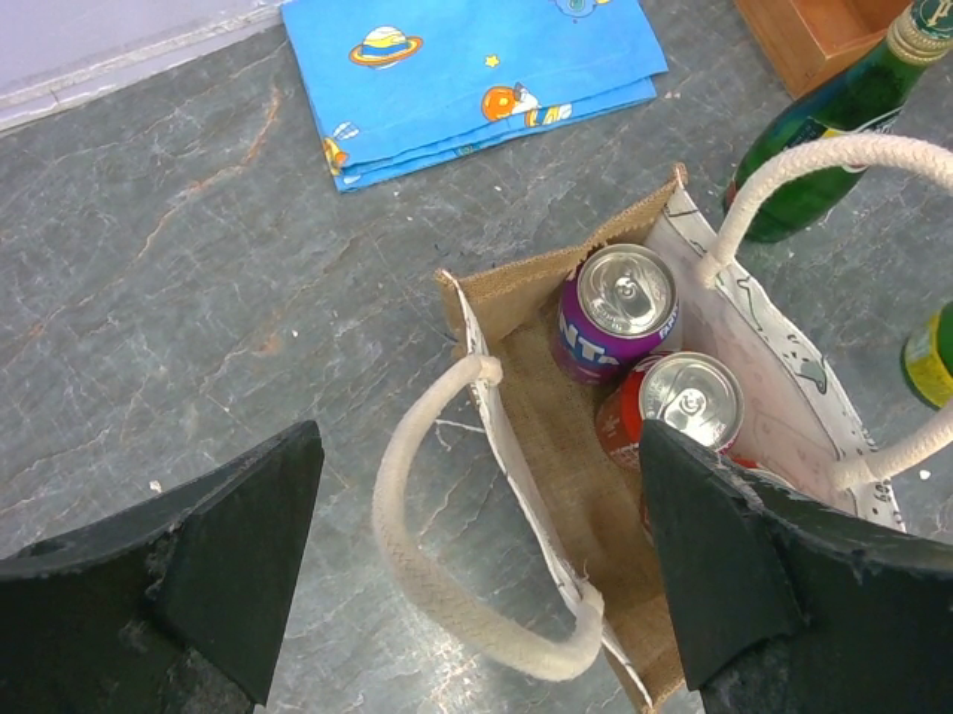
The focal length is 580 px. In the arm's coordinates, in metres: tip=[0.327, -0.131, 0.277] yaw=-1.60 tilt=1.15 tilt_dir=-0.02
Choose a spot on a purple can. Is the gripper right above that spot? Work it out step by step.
Purple can: pixel (620, 298)
Spot straight below the gripper: (491, 484)
Offset right in the picture ≈ 0.071 m
Offset up in the picture ≈ 0.091 m
Picture right, in the arm's axes = (cos(yaw), sin(yaw)) = (cos(-1.60), sin(-1.60)) = (-0.029, -1.000)
Picture up, in the arm's axes = (-sin(yaw), cos(yaw)) = (1.000, -0.029)
Move = offset right × picture right + offset up × picture up = 0.071 × (-0.029, -1.000) + 0.091 × (1.000, -0.029) = (0.089, -0.074) m
Goal = tip + move = (0.327, -0.131) + (0.089, -0.074) = (0.416, -0.205) m
Length of the move = √(0.089² + (-0.074)²) = 0.116 m
Lined up (within 0.02 m)? 0.116 ≥ 0.02, so no
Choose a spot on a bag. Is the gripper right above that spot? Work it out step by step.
Bag: pixel (801, 430)
Spot straight below the gripper: (491, 484)
Offset right in the picture ≈ 0.160 m
Offset up in the picture ≈ 0.019 m
Picture right, in the arm's axes = (cos(yaw), sin(yaw)) = (cos(-1.60), sin(-1.60)) = (-0.029, -1.000)
Picture up, in the arm's axes = (-sin(yaw), cos(yaw)) = (1.000, -0.029)
Move = offset right × picture right + offset up × picture up = 0.160 × (-0.029, -1.000) + 0.019 × (1.000, -0.029) = (0.014, -0.161) m
Goal = tip + move = (0.327, -0.131) + (0.014, -0.161) = (0.341, -0.292) m
Length of the move = √(0.014² + (-0.161)²) = 0.162 m
Lined up (within 0.02 m)? 0.162 ≥ 0.02, so no
